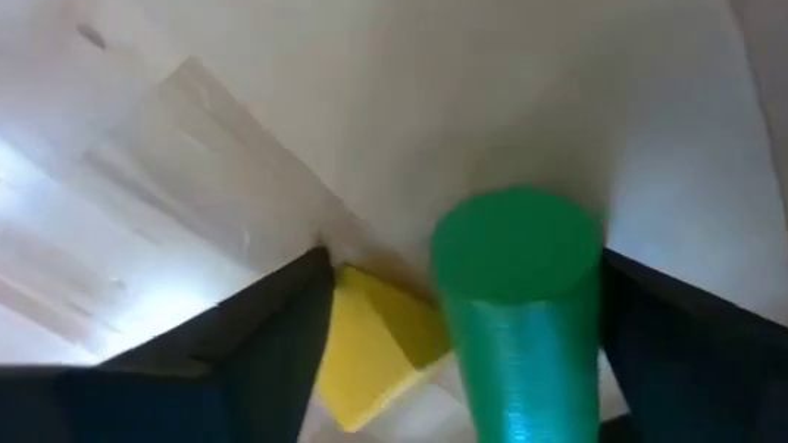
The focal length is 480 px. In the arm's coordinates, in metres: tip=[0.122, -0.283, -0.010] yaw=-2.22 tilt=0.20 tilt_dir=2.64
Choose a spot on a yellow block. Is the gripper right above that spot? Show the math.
Yellow block: at (387, 342)
Going straight down, the gripper lands at: (462, 266)
Gap right in the image ≈ -0.017 m
Gap up in the image ≈ -0.008 m
Image right, in the arm's axes = (cos(yaw), sin(yaw)) = (cos(-2.22), sin(-2.22)) = (-0.605, -0.797)
Image up, in the arm's axes = (-sin(yaw), cos(yaw)) = (0.797, -0.605)
Move = gap right × image right + gap up × image up = -0.017 × (-0.605, -0.797) + (-0.008) × (0.797, -0.605) = (0.004, 0.018) m
Goal = tip + move = (0.122, -0.283) + (0.004, 0.018) = (0.126, -0.265) m
Length of the move = √(0.004² + 0.018²) = 0.018 m
Lined up (within 0.02 m)? 0.018 < 0.02, so yes
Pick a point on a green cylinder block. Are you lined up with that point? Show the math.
Green cylinder block: at (518, 239)
Going straight down, the gripper lands at: (462, 266)
Gap right in the image ≈ 0.007 m
Gap up in the image ≈ 0.022 m
Image right, in the arm's axes = (cos(yaw), sin(yaw)) = (cos(-2.22), sin(-2.22)) = (-0.605, -0.797)
Image up, in the arm's axes = (-sin(yaw), cos(yaw)) = (0.797, -0.605)
Move = gap right × image right + gap up × image up = 0.007 × (-0.605, -0.797) + 0.022 × (0.797, -0.605) = (0.013, -0.019) m
Goal = tip + move = (0.122, -0.283) + (0.013, -0.019) = (0.135, -0.302) m
Length of the move = √(0.013² + (-0.019)²) = 0.023 m
Lined up (within 0.02 m)? 0.023 ≥ 0.02, so no
